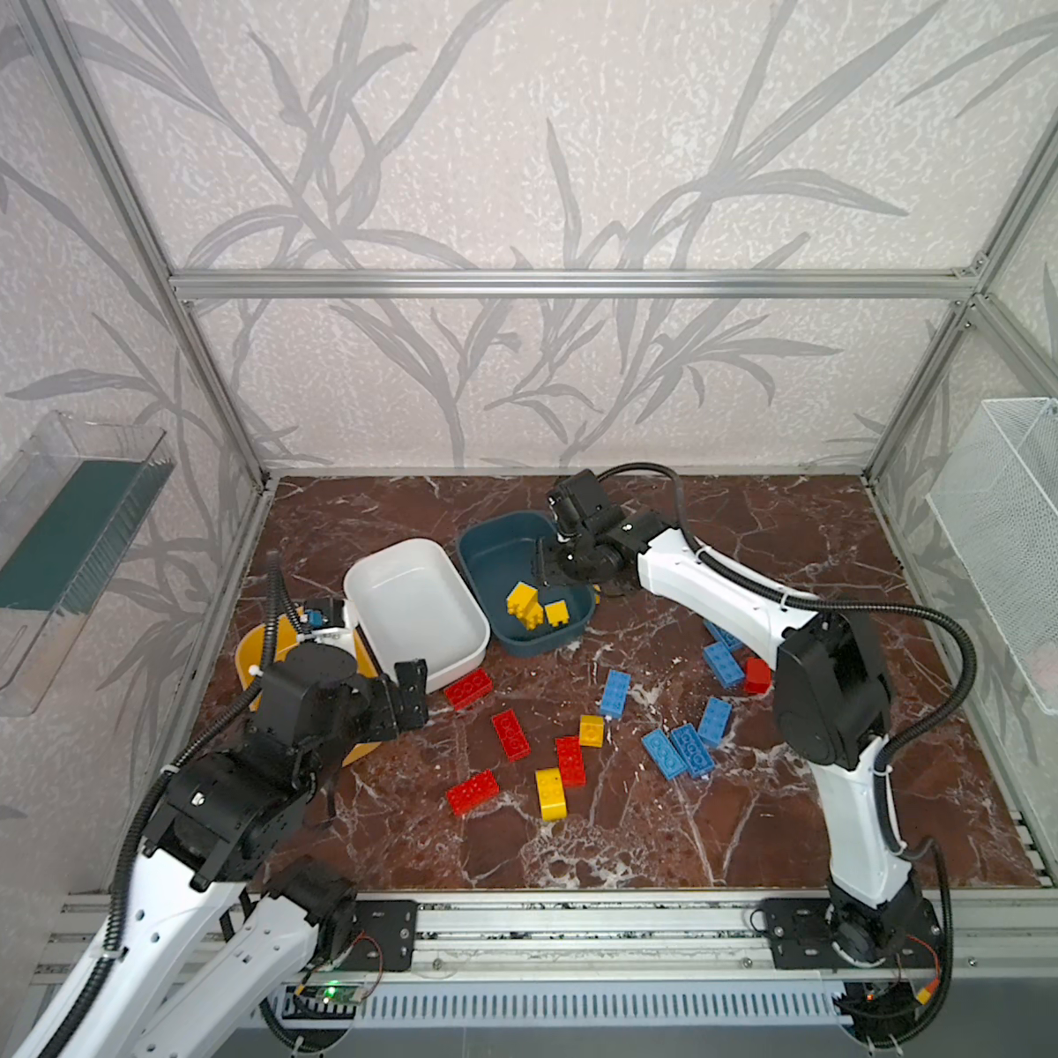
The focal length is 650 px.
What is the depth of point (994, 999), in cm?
71.1
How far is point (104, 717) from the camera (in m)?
0.85
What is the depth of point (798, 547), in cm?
112.2
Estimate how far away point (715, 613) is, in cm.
61.4
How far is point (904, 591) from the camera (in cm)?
107.0
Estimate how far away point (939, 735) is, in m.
0.91
